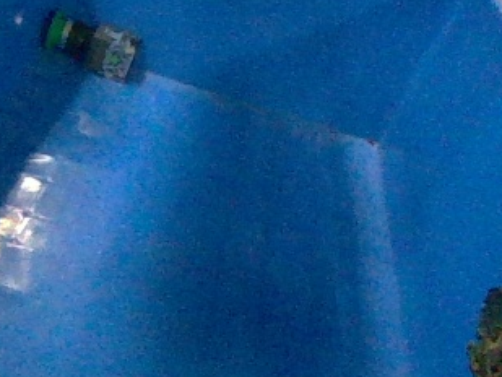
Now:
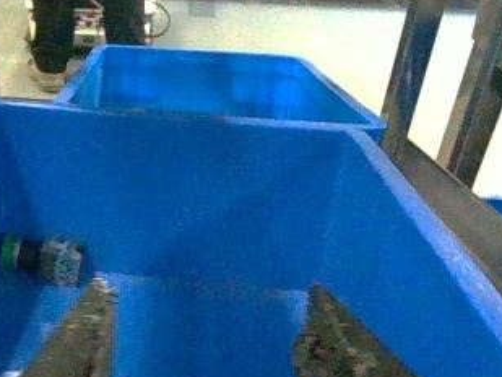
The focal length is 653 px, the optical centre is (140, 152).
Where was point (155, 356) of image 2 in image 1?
[194, 172]
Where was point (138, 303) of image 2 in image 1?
[186, 113]
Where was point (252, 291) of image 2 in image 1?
[309, 128]
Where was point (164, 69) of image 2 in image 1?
out of view
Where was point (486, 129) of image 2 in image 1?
out of view
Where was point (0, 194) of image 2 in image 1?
out of view
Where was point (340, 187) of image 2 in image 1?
[443, 34]
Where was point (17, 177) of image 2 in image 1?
out of view
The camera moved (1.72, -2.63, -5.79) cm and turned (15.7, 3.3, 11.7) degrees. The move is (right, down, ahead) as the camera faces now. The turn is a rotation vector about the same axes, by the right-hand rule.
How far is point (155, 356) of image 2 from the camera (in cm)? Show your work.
Match in image 1: (194, 172)
Lens distortion: small
Corrected for the turn = (194, 172) rotated by (-15.7, -3.3, -11.7) degrees = (180, 347)
Shift in x = 180 - 155 = 25 px
Pixels from centre = 180 - 140 = 40 px
Depth = (focal length · move right - pixels from centre · move ahead) / shift = (653 · 1.72 - 40 · (-5.79)) / 25 = (1123.16 - (-231.6)) / 25 = 1354.76 / 25 = 54.2 cm
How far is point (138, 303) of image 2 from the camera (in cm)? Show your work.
Match in image 1: (186, 113)
Lens distortion: small
Corrected for the turn = (186, 113) rotated by (-15.7, -3.3, -11.7) degrees = (158, 288)
Shift in x = 158 - 138 = 20 px
Pixels from centre = 158 - 140 = 18 px
Depth = (focal length · move right - pixels from centre · move ahead) / shift = (653 · 1.72 - 18 · (-5.79)) / 20 = (1123.16 - (-104.22)) / 20 = 1227.38 / 20 = 61.4 cm
